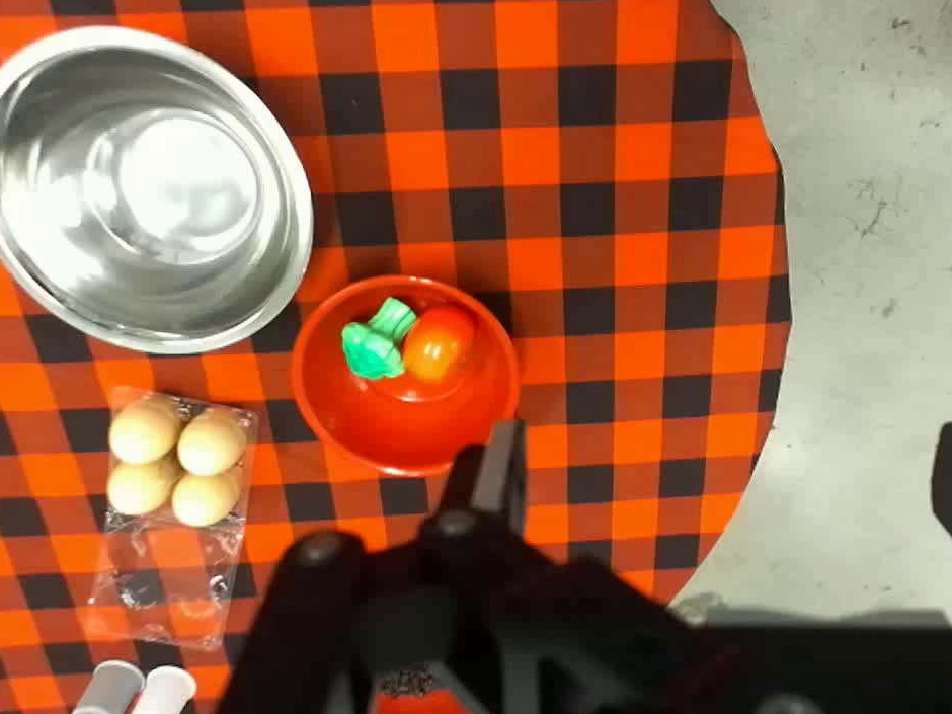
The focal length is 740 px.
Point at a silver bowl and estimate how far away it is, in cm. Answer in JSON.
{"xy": [143, 193], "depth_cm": 50.7}
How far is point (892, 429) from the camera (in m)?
1.363
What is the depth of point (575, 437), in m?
0.622
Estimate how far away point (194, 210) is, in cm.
52.1
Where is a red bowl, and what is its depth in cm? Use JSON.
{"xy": [399, 421], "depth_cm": 60.3}
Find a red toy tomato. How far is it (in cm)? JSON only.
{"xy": [440, 338], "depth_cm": 53.1}
